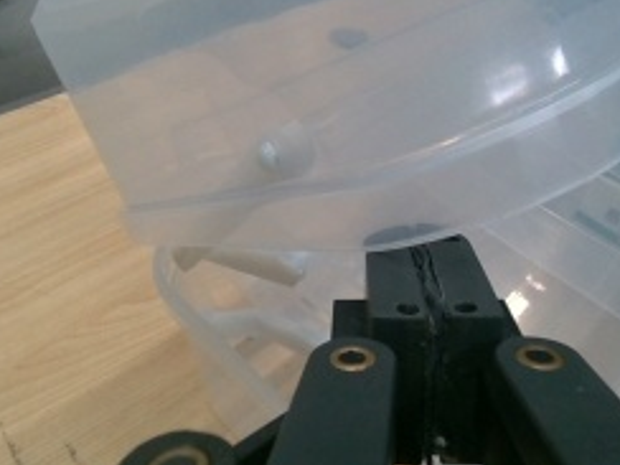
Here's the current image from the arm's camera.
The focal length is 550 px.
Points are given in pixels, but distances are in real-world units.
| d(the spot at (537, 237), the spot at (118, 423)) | 26.6 cm |
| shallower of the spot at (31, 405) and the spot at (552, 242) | The spot at (31, 405) |
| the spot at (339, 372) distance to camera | 6.9 cm |
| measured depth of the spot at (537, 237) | 34.4 cm |
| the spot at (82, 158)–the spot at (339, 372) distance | 40.1 cm |
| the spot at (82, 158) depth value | 42.4 cm |
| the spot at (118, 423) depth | 27.9 cm |
